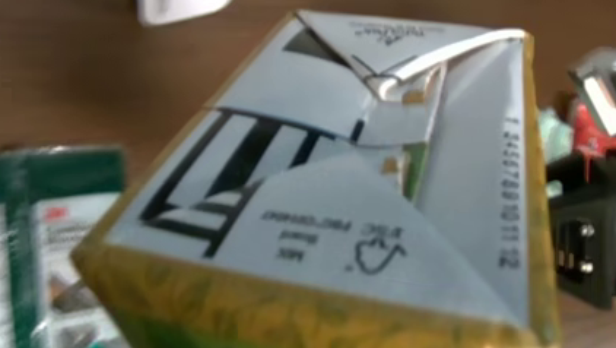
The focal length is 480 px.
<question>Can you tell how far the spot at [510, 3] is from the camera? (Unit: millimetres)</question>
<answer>665 mm</answer>
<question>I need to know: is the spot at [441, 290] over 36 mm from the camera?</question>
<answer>yes</answer>
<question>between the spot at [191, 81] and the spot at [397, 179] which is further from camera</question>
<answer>the spot at [191, 81]</answer>
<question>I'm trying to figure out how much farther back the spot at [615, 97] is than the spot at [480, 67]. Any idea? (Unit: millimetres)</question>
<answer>147 mm</answer>
